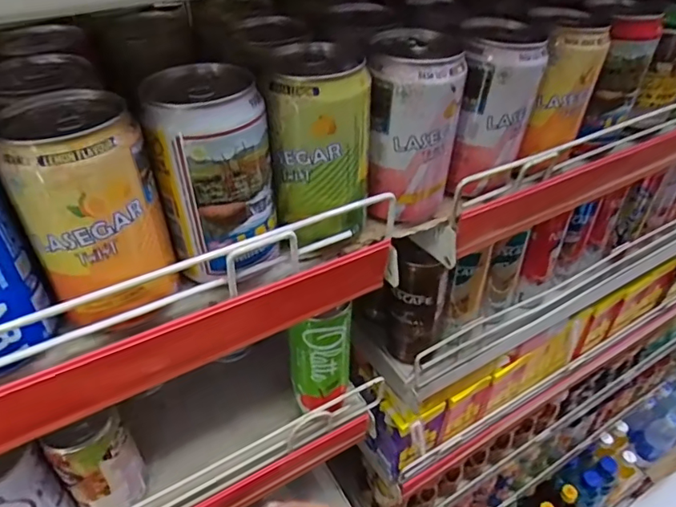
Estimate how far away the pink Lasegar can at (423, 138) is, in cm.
33.8
